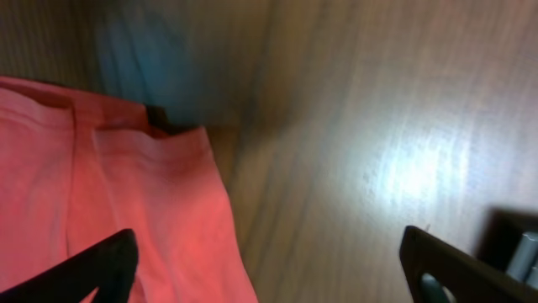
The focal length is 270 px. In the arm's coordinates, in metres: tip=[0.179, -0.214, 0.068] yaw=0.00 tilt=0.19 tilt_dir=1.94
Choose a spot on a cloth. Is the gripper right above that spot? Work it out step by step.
Cloth: pixel (102, 177)
Where the gripper would land: (276, 174)
Offset right in the picture ≈ -0.117 m
Offset up in the picture ≈ -0.005 m
Picture right, in the arm's axes = (cos(yaw), sin(yaw)) = (cos(0.00), sin(0.00)) = (1.000, 0.000)
Picture up, in the arm's axes = (-sin(yaw), cos(yaw)) = (0.000, 1.000)
Move = offset right × picture right + offset up × picture up = -0.117 × (1.000, 0.000) + (-0.005) × (0.000, 1.000) = (-0.117, -0.005) m
Goal = tip + move = (0.179, -0.214) + (-0.117, -0.005) = (0.062, -0.219) m
Length of the move = √((-0.117)² + (-0.005)²) = 0.117 m
Lined up (within 0.02 m)? 0.117 ≥ 0.02, so no
